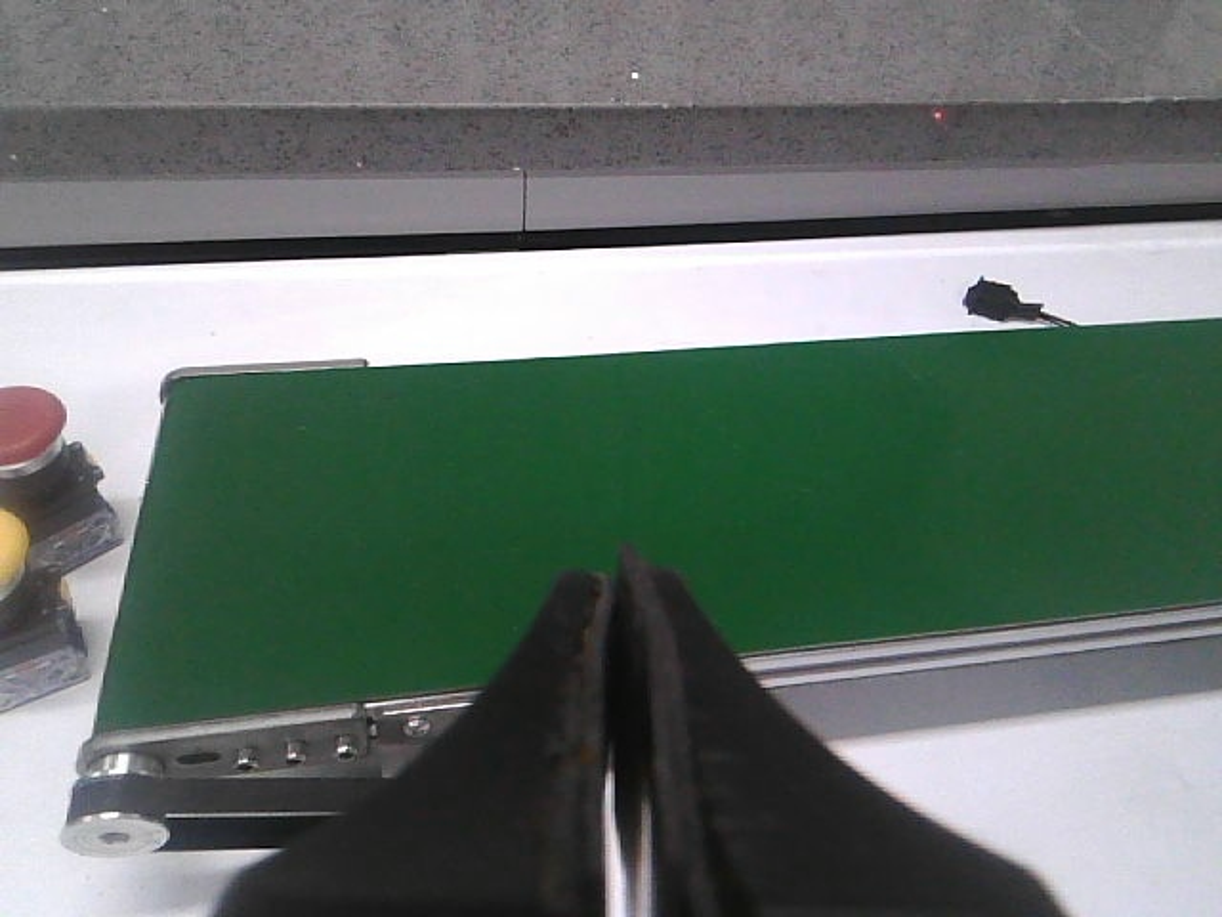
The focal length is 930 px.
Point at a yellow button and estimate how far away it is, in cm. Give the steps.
Location: (10, 551)
Edges: (14, 516), (14, 579)
Size in the image = 579 - 516 = 63 px
True size ~ 2.2 cm
Depth = focal length * true size / size in the image = 930 * 2.2 / 63 = 32.5 cm
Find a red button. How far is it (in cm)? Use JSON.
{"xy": [29, 430], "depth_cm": 34.4}
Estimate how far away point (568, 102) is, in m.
0.498
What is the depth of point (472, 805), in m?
0.067
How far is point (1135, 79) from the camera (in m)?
0.569
